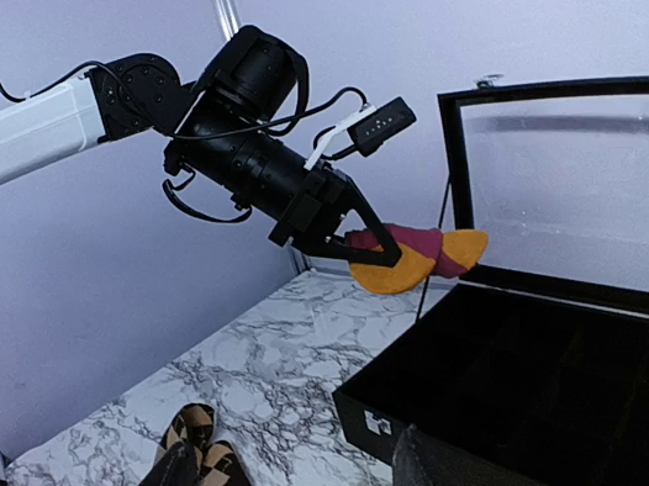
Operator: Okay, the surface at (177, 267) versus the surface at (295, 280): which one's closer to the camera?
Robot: the surface at (177, 267)
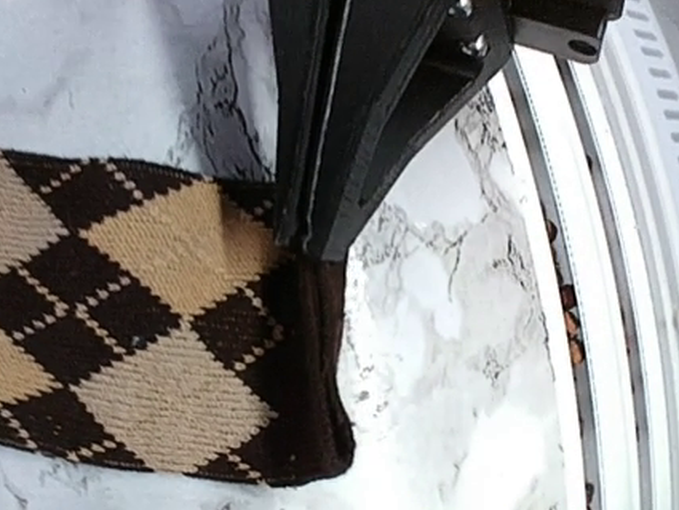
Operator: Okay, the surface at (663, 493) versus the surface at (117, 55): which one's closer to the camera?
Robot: the surface at (117, 55)
